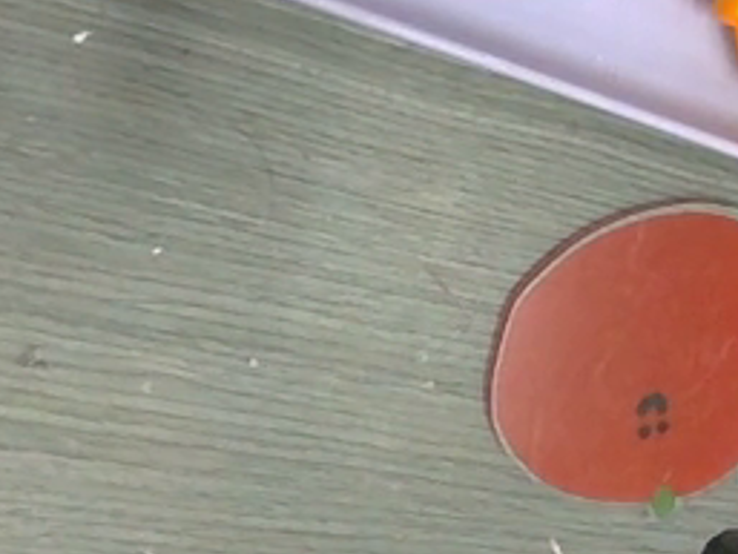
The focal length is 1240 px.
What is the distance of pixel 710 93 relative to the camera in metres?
0.291

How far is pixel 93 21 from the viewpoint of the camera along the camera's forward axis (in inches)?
9.62

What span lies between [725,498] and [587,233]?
3.55 inches

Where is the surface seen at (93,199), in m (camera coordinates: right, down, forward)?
(-0.056, -0.015, 0.253)

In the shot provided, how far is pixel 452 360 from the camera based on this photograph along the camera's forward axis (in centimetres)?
29.1

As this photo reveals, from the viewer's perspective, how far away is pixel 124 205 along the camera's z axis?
0.256 meters

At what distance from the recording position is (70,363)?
0.261 meters

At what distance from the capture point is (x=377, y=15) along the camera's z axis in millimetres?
254

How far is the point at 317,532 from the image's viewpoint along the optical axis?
29.2 cm

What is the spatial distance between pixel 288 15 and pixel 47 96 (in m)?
0.051

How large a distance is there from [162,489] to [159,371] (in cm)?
2.8

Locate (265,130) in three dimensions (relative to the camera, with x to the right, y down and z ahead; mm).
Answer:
(-22, -30, 262)

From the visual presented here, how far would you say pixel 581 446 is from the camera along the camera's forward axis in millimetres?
310

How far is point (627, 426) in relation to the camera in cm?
31.3

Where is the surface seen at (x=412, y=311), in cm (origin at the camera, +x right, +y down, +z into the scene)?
(1.0, 0.8, 28.4)

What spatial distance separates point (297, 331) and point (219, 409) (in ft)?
0.080
